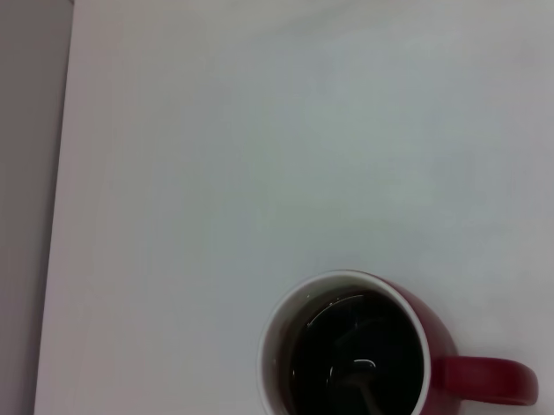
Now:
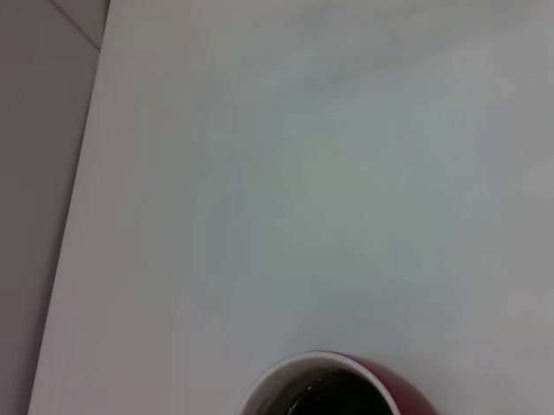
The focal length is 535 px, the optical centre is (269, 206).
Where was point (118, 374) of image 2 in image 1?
[131, 318]
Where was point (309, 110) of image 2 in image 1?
[299, 51]
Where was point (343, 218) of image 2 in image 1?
[341, 154]
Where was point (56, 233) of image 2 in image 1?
[51, 188]
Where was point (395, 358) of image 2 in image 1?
[400, 277]
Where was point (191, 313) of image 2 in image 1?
[199, 254]
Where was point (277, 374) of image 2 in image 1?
[301, 292]
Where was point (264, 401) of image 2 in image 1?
[290, 319]
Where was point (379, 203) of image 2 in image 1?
[375, 137]
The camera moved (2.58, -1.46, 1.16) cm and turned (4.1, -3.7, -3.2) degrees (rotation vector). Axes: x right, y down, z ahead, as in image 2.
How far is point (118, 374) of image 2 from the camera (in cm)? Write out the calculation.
In image 1: (131, 318)
Lens distortion: small
Without the rotation = (131, 318) rotated by (-4.1, 3.7, 3.2) degrees = (158, 350)
Shift in x = 158 − 118 = 40 px
Pixels from centre = 158 − 269 = -111 px
Depth = (focal length × move right − pixels from centre × move ahead) ÷ shift = (535 × 2.58 − (-111) × 1.16) ÷ 40 = (1380.3 − (-128.76)) ÷ 40 = 1509.06 ÷ 40 = 37.7 cm
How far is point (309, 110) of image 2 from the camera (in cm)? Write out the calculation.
In image 1: (299, 51)
Lens distortion: small
Without the rotation = (299, 51) rotated by (-4.1, 3.7, 3.2) degrees = (340, 94)
Shift in x = 340 − 309 = 31 px
Pixels from centre = 340 − 269 = 71 px
Depth = (focal length × move right − pixels from centre × move ahead) ÷ shift = (535 × 2.58 − 71 × 1.16) ÷ 31 = (1380.3 − 82.36) ÷ 31 = 1297.94 ÷ 31 = 41.9 cm
